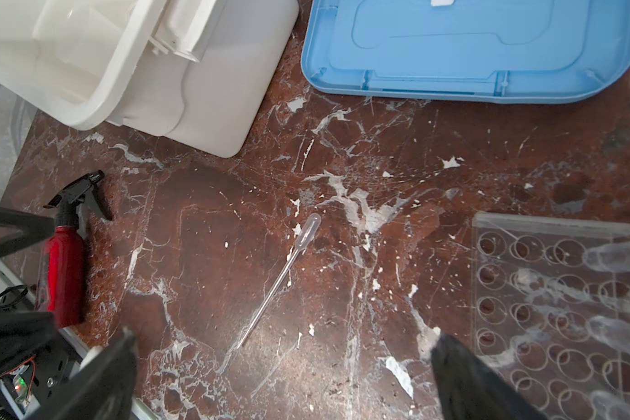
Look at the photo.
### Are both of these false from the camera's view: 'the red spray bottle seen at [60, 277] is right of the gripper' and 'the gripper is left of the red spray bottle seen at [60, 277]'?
yes

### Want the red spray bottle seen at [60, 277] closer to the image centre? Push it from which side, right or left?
left

